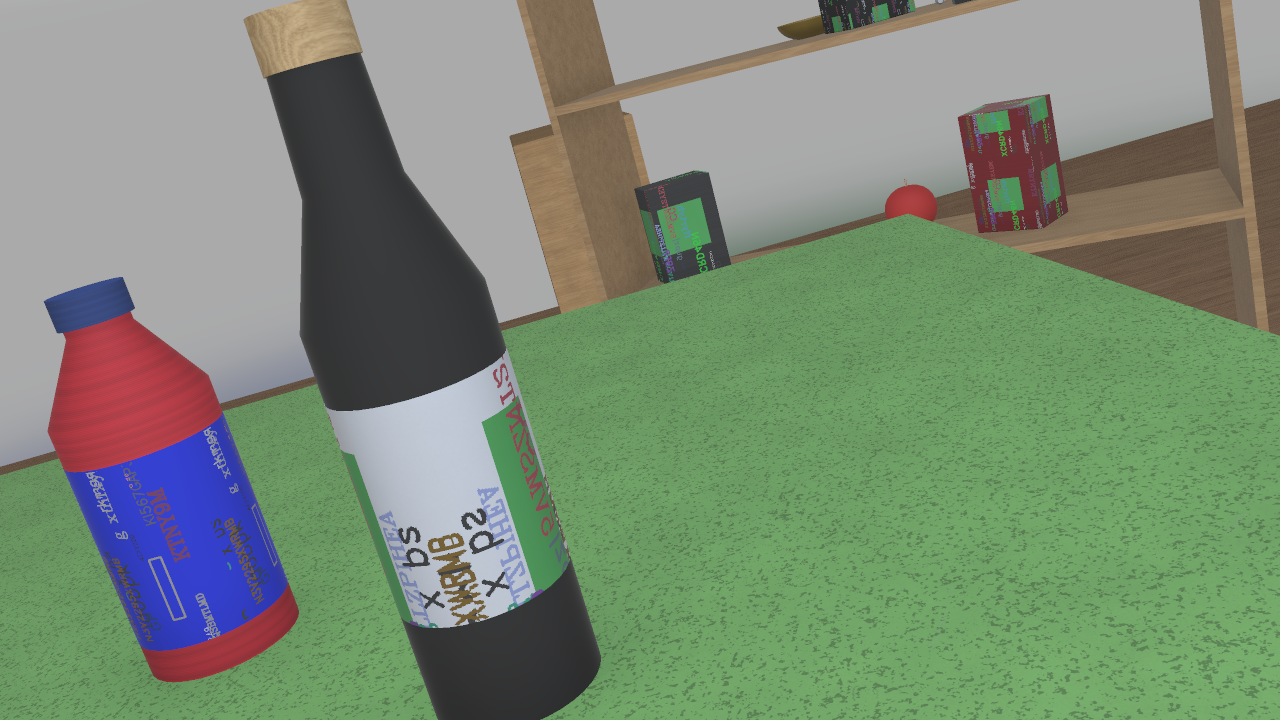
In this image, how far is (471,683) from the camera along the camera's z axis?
361mm

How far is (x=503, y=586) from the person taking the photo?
0.354 m

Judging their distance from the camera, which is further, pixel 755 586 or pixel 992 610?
pixel 755 586

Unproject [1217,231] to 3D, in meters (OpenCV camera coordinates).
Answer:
(1.654, -0.368, 3.241)

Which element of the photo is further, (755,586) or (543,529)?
(755,586)

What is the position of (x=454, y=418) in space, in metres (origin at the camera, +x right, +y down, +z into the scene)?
(-0.056, 0.018, 0.339)

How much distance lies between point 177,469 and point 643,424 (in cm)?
25.2

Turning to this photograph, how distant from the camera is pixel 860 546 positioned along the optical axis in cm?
42.1

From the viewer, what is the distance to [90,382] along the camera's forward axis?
43.5 centimetres

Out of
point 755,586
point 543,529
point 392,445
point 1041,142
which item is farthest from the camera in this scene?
point 1041,142

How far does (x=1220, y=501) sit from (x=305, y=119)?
0.322 metres

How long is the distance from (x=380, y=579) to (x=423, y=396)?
202mm

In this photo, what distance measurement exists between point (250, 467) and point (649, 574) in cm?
39.1

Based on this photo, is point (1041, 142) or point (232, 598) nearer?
point (232, 598)

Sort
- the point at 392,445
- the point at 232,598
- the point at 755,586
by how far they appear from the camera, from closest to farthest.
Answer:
the point at 392,445
the point at 755,586
the point at 232,598

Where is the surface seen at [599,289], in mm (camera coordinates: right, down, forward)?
(-56, -98, 1573)

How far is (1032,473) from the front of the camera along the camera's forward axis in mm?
441

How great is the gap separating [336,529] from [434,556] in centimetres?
25.6

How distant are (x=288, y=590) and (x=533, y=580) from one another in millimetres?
179

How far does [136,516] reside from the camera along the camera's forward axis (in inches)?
17.34

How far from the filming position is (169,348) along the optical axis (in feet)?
1.508

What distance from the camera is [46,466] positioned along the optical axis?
2.929 ft

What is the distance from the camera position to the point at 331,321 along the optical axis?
33.2 centimetres
